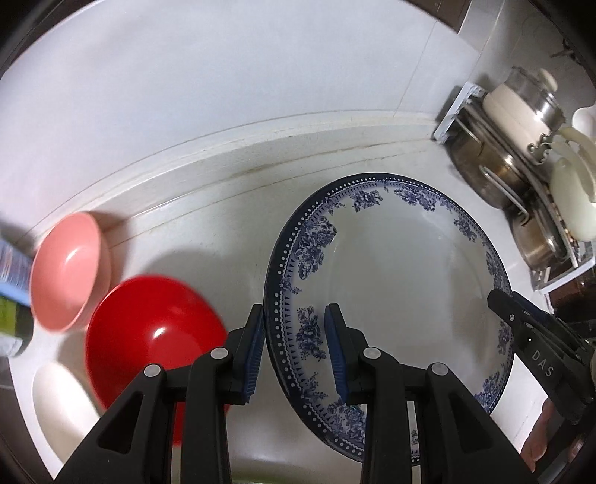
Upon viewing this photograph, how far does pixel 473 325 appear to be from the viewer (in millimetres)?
140

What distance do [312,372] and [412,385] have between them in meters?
0.06

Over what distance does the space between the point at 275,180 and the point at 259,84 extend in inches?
4.90

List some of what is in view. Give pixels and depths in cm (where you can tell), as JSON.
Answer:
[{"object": "red bowl", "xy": [157, 328], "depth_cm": 15.4}, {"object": "pink bowl", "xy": [67, 268]}, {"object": "plate", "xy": [391, 283], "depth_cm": 14.6}]

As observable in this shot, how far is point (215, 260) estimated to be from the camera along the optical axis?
0.22 meters

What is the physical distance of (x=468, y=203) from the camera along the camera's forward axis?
325 mm

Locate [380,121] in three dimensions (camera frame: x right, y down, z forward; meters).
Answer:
(0.122, -0.188, 0.274)

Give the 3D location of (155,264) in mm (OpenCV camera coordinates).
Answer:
(-148, 13, 209)

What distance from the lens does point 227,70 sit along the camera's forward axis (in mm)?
136

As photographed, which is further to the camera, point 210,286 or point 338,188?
point 210,286

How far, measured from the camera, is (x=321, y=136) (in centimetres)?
25.2

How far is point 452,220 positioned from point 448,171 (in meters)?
0.29

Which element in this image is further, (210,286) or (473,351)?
(210,286)

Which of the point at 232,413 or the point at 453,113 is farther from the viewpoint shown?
the point at 453,113

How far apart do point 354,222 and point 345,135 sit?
17.5 cm

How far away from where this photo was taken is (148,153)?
0.550ft

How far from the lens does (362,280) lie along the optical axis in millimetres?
144

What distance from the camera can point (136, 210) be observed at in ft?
0.66
